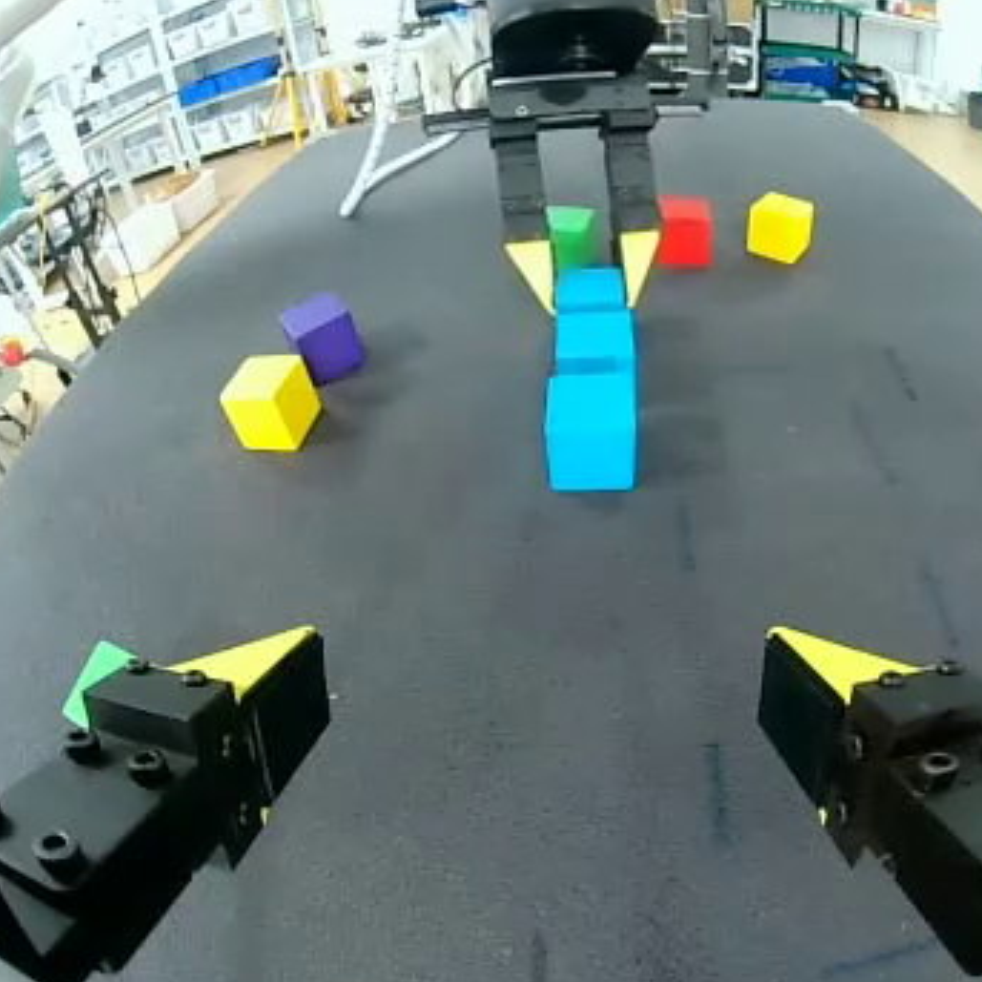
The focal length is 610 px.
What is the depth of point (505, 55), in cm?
21.7
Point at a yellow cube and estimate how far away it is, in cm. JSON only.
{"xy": [270, 402], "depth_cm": 22.6}
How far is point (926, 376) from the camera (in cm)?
24.9
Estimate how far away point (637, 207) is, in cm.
26.3
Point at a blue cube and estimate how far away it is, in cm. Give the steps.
Location: (588, 339)
Edge pixels: (555, 343), (632, 339)
Size in the image = sqrt((632 - 555)**2 + (343 - 339)**2) = 77 px
Actual size ~ 3.0 cm
Depth = focal length * actual size / size in the image = 610 * 3.0 / 77 = 23.8 cm
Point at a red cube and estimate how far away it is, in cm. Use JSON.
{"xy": [682, 216], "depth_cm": 31.9}
